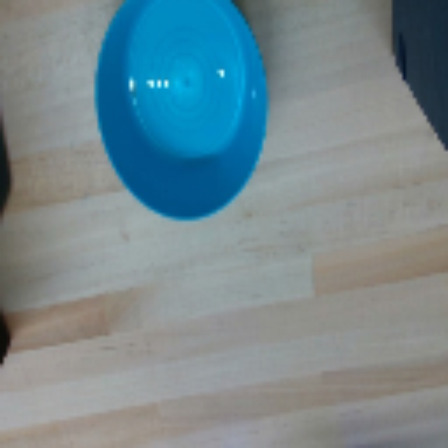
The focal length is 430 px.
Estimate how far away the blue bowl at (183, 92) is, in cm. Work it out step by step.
Physical span: about 12.8 cm
Edges: (99, 110), (264, 110)
Span in pixels = 264 - 99 = 165 px
Depth = focal length * physical span / span in pixels = 430 * 12.8 / 165 = 33.4 cm
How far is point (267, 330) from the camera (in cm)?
42.3
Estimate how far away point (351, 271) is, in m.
0.401
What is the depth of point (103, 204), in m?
0.380
